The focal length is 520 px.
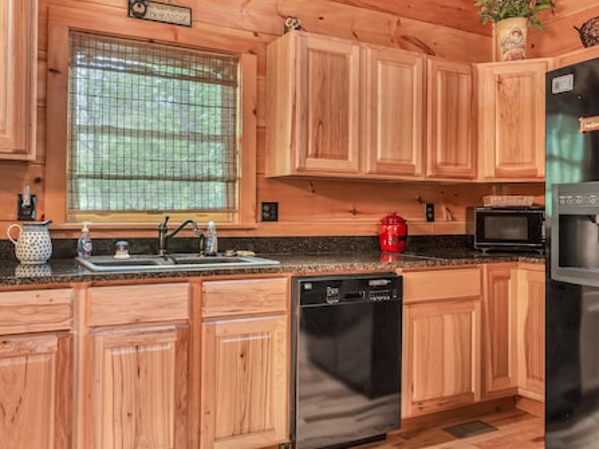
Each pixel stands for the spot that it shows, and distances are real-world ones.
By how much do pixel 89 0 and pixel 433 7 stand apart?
2266mm

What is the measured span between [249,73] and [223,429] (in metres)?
1.85

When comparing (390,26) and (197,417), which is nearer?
(197,417)

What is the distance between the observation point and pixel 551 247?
2.20m

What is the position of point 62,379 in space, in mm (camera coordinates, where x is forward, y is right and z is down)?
(1900, -881, 578)

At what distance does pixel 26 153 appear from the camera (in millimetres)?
2085

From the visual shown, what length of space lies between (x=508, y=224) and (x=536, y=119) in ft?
2.13

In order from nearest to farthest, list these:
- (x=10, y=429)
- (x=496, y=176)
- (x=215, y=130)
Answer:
1. (x=10, y=429)
2. (x=215, y=130)
3. (x=496, y=176)

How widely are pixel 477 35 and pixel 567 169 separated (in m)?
2.04

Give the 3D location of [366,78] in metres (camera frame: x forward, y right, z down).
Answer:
(2.93, 0.37, -0.81)

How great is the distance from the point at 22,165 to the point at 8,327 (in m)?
0.89

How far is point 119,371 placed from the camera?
2.00 m

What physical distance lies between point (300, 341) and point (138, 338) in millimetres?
717

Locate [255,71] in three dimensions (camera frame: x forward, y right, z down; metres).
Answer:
(2.92, -0.25, -0.86)

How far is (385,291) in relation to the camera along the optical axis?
258cm

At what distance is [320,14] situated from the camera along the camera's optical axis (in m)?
3.15

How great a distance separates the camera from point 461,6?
371cm

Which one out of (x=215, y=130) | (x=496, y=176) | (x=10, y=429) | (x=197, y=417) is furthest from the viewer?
(x=496, y=176)

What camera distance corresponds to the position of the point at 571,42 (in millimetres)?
3680

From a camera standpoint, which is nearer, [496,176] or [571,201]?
[571,201]

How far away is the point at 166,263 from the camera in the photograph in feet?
8.01

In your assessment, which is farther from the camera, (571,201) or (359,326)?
(359,326)

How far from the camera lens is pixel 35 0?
6.77ft
